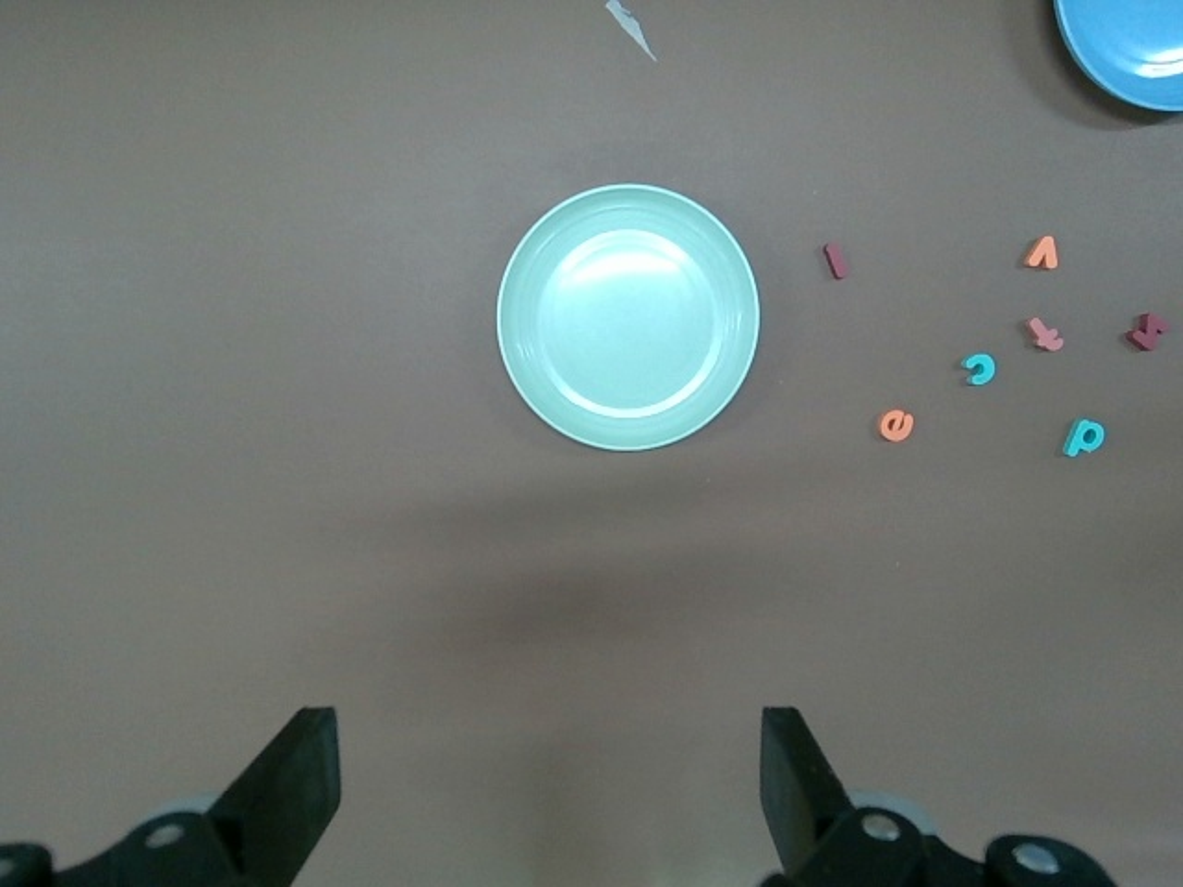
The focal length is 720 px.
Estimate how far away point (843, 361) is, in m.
0.570
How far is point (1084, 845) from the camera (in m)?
0.642
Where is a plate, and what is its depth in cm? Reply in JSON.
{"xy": [631, 300], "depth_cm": 55.4}
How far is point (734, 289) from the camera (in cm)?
54.1
